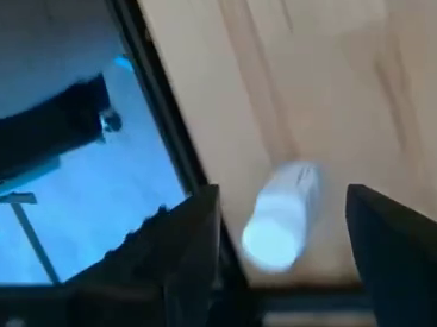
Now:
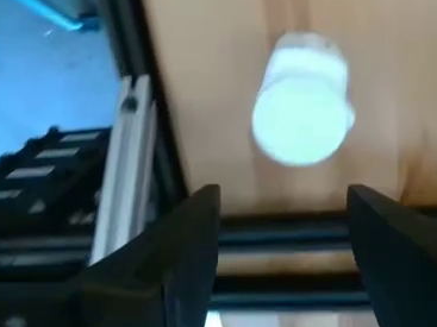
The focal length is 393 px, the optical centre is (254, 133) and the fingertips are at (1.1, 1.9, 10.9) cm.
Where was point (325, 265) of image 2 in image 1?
[346, 326]
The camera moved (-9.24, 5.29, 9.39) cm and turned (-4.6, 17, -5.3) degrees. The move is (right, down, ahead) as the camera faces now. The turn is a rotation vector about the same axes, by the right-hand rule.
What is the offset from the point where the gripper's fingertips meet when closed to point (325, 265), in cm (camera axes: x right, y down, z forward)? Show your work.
In image 1: (346, 326)
Lens distortion: small
Corrected for the turn = (346, 326) rotated by (4.6, -17, 5.3) degrees = (211, 287)
Parallax in x = 211 - 325 = -114 px
Pixels from centre = 211 - 254 = -43 px
Depth = (focal length * move right - pixels from centre * move ahead) / parallax = (393 * (-9.24) - (-43) * 9.39) / (-114) = (-3631.32 - (-403.77)) / (-114) = -3227.55 / (-114) = 28.3 cm
Right of the camera = (x - centre x) * depth / focal length = (325 - 254) * 28.3 / 393 = 5.1 cm
Down from the camera = (y - centre y) * depth / focal length = (265 - 133) * 28.3 / 393 = 9.5 cm
From the fingertips = (right, down, depth) - fingertips = (5.1, 9.5, 28.3) - (1.1, 1.9, 10.9) = (4.0, 7.6, 17.4) cm
Between the fingers? no
